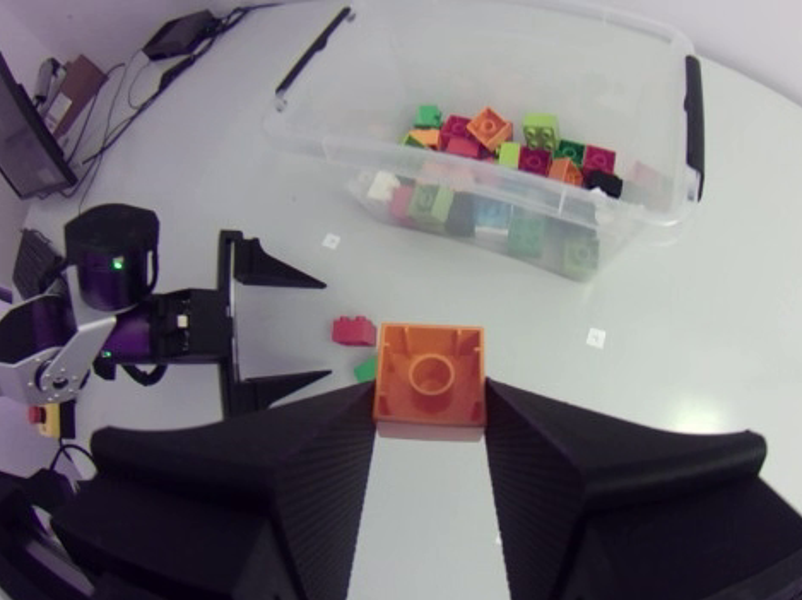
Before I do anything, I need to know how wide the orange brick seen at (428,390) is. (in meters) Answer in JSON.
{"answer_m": 0.028}
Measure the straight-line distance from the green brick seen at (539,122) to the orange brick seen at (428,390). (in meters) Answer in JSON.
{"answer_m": 0.315}
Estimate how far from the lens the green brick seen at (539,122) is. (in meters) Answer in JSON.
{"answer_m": 0.336}
